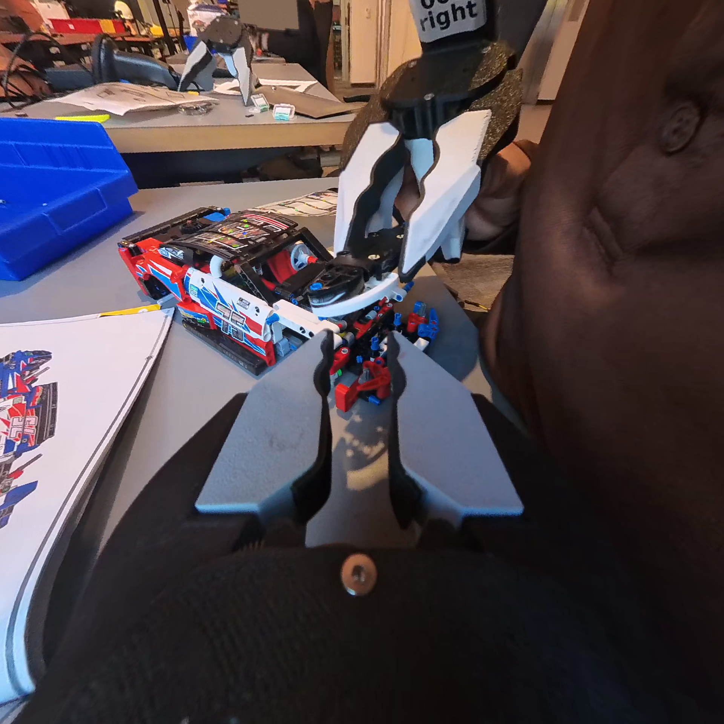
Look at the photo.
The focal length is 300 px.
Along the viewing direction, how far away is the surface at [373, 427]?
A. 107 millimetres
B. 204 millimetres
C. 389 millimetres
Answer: B. 204 millimetres
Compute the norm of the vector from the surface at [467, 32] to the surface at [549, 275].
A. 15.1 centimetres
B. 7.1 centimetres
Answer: A. 15.1 centimetres
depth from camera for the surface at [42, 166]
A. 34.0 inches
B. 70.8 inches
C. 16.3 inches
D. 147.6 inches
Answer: C. 16.3 inches
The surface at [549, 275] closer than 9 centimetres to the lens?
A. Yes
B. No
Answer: B. No
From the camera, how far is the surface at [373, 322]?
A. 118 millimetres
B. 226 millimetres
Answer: B. 226 millimetres
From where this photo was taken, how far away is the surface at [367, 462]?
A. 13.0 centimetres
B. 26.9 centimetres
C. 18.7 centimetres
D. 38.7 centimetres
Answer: C. 18.7 centimetres
